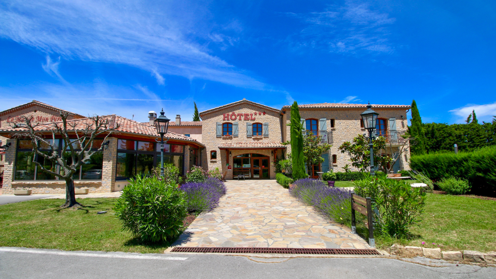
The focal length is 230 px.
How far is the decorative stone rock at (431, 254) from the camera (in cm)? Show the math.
Endpoints: (422, 252), (441, 253)
Actual size ≈ 31.9 cm
Size in pixels = √((441 - 422)² + (253 - 252)²) = 19 px
Depth = focal length × actual size / size in pixels = 230 × 31.9 / 19 = 386.2 cm
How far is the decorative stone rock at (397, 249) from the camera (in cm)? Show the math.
Endpoints: (389, 247), (404, 250)
Actual size ≈ 27.9 cm
Size in pixels = √((404 - 389)² + (250 - 247)²) = 15 px
Depth = focal length × actual size / size in pixels = 230 × 27.9 / 15 = 427.8 cm
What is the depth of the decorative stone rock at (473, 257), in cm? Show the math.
Endpoints: (463, 255), (484, 257)
Actual size ≈ 34.5 cm
Size in pixels = √((484 - 463)² + (257 - 255)²) = 21 px
Depth = focal length × actual size / size in pixels = 230 × 34.5 / 21 = 377.9 cm
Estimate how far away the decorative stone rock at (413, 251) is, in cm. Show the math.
Endpoints: (404, 249), (422, 251)
Actual size ≈ 33.0 cm
Size in pixels = √((422 - 404)² + (251 - 249)²) = 18 px
Depth = focal length × actual size / size in pixels = 230 × 33.0 / 18 = 421.7 cm
